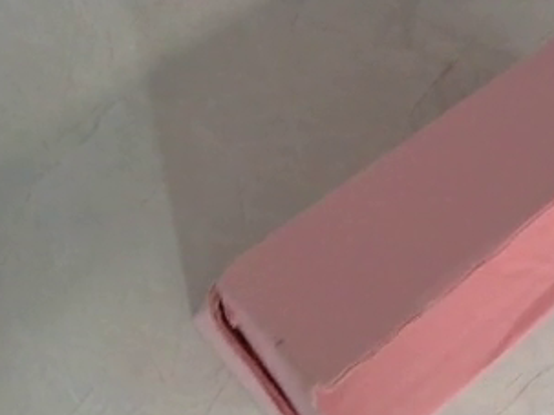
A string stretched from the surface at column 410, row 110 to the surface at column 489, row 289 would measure 0.13 meters.
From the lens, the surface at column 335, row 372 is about 0.12 meters away.
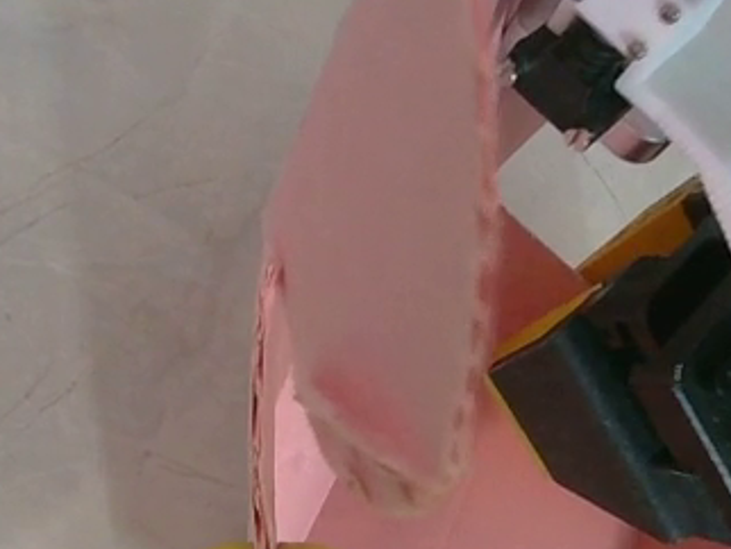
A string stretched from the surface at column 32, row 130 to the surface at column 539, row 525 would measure 0.18 meters.
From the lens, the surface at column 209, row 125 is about 0.25 meters away.
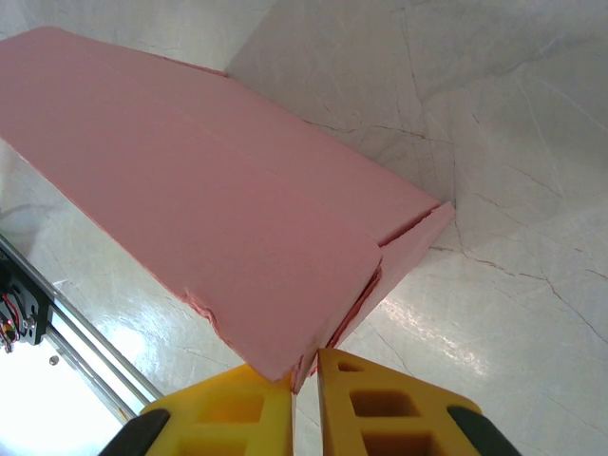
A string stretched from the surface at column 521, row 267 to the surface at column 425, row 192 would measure 0.05 meters.
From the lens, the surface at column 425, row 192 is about 0.18 meters away.
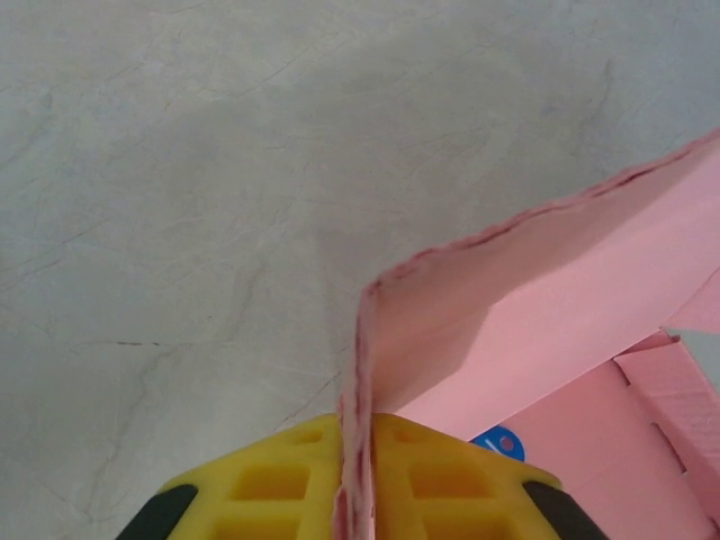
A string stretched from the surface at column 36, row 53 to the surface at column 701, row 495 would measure 0.40 meters.
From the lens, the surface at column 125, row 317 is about 0.20 meters away.
